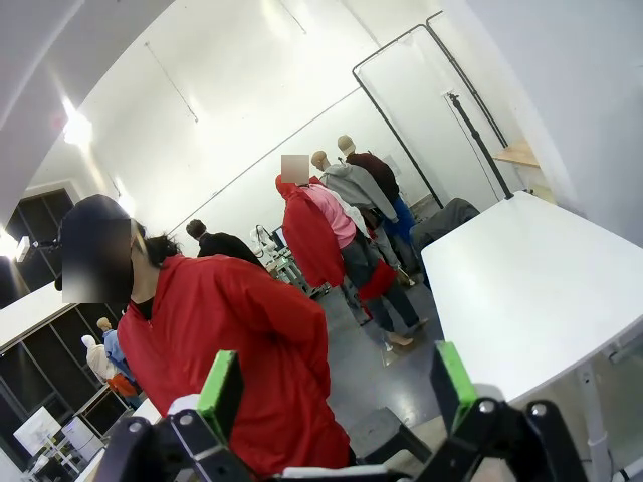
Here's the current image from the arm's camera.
Q1. How far away from the viewer does the spot at pixel (245, 229) sit?
1) 1542 cm
2) 1087 cm
3) 540 cm
4) 766 cm
A1. 3)

Q2. Tell me if the spot at pixel (619, 230) is beyond 46 cm from the camera.
1) Yes
2) No
A2. 1)

Q3. how far away is the spot at pixel (302, 360) from the camera in this shot
1) 85 cm
2) 172 cm
A3. 1)

Q4. Along the viewing direction, how far away is the spot at pixel (396, 419)?
1) 140 cm
2) 295 cm
A4. 1)

Q5. depth check: the spot at pixel (136, 390) vs the spot at pixel (417, 303), which is farther
1) the spot at pixel (136, 390)
2) the spot at pixel (417, 303)
A5. 1)

Q6. please estimate depth for the spot at pixel (585, 147)
1) 232 cm
2) 500 cm
3) 108 cm
A6. 3)

